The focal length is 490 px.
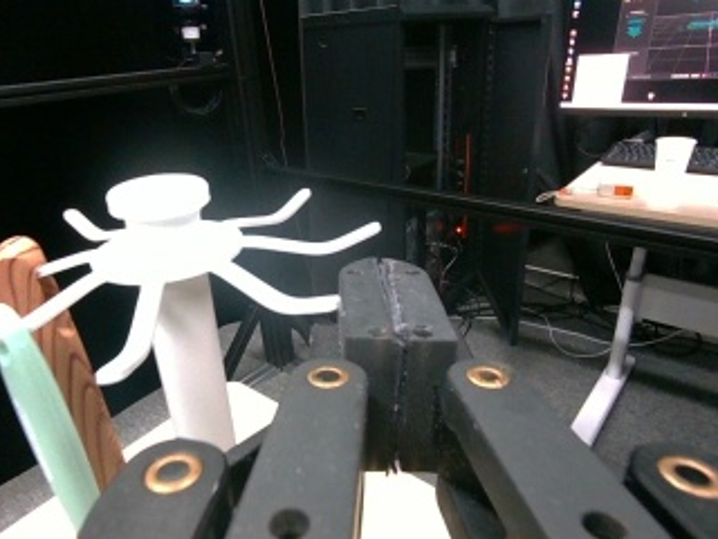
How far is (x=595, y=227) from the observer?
948mm

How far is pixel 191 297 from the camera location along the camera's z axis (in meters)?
0.131

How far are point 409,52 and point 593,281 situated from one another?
1.162 m

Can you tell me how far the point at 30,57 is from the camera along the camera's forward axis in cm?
100.5

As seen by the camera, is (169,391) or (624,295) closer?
(169,391)

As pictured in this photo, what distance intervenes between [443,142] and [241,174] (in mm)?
884

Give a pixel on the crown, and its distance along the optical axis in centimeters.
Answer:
(164,243), 11.6 centimeters

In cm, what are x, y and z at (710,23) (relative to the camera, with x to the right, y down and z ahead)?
(81.7, -57.3, 117.0)

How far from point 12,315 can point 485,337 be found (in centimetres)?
190.7

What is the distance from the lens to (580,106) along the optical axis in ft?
4.550

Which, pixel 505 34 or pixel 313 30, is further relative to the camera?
pixel 505 34

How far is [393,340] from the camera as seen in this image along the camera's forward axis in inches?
3.22

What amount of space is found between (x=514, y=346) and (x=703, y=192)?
0.907 m

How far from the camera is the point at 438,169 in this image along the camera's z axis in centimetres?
200.1

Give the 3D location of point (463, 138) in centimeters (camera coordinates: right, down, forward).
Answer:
(40.6, -51.4, 192.9)

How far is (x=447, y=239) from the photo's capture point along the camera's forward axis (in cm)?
204.4

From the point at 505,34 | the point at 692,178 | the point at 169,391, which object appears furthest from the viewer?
the point at 505,34

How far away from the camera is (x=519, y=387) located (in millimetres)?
69
